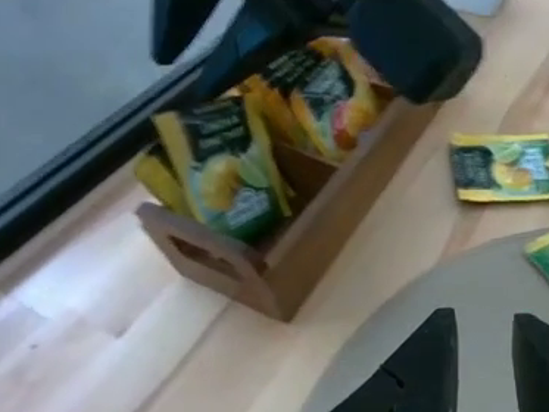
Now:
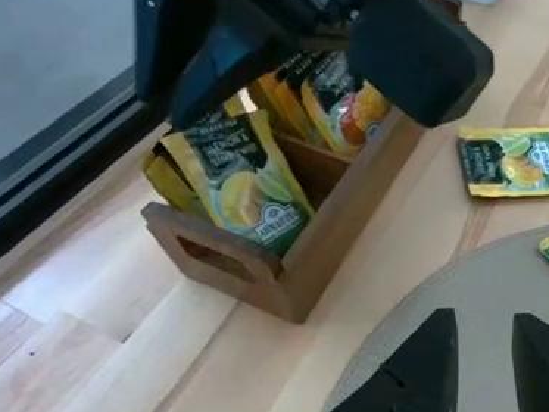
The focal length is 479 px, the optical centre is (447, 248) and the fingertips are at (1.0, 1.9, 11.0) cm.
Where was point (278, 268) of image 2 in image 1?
[262, 265]
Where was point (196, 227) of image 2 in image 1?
[185, 226]
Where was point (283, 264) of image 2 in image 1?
[267, 261]
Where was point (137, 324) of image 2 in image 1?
[133, 320]
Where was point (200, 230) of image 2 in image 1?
[189, 228]
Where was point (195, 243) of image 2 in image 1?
[185, 242]
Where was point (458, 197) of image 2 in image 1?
[447, 202]
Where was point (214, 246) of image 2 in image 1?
[200, 244]
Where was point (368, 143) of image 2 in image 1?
[358, 147]
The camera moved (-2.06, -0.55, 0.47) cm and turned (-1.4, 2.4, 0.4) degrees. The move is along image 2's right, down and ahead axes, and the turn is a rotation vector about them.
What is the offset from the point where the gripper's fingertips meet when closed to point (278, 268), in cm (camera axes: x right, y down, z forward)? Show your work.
In image 1: (262, 265)
Lens distortion: small
Corrected for the turn = (262, 265) rotated by (1.4, -2.4, -0.4) degrees = (239, 255)
Disparity in x = 239 - 278 = -39 px
Pixels from centre = 239 - 447 = -208 px
Depth = (focal length * move right - pixels from centre * move ahead) / disparity = (479 * (-2.06) - (-208) * 0.47) / (-39) = (-986.74 - (-97.76)) / (-39) = -888.98 / (-39) = 22.8 cm
Right of the camera = (x - centre x) * depth / focal length = (278 - 447) * 22.8 / 479 = -8.0 cm
Down from the camera = (y - centre y) * depth / focal length = (268 - 248) * 22.8 / 479 = 1.0 cm
From the fingertips = (right, down, depth) - fingertips = (-8.0, 1.0, 22.8) - (1.0, 1.9, 11.0) = (-9.0, -0.9, 11.8) cm
Would the fingertips close on that exact spot? no
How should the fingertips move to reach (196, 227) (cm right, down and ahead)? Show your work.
In image 1: (185, 226)
Lens distortion: small
Corrected for the turn = (185, 226) rotated by (1.4, -2.4, -0.4) degrees = (158, 216)
Disparity in x = 158 - 196 = -38 px
Pixels from centre = 158 - 447 = -289 px
Depth = (focal length * move right - pixels from centre * move ahead) / disparity = (479 * (-2.06) - (-289) * 0.47) / (-38) = (-986.74 - (-135.83)) / (-38) = -850.91 / (-38) = 22.4 cm
Right of the camera = (x - centre x) * depth / focal length = (196 - 447) * 22.4 / 479 = -11.7 cm
Down from the camera = (y - centre y) * depth / focal length = (227 - 248) * 22.4 / 479 = -1.0 cm
From the fingertips = (right, down, depth) - fingertips = (-11.7, -1.0, 22.4) - (1.0, 1.9, 11.0) = (-12.7, -2.9, 11.4) cm
Would the fingertips close on that exact spot? no
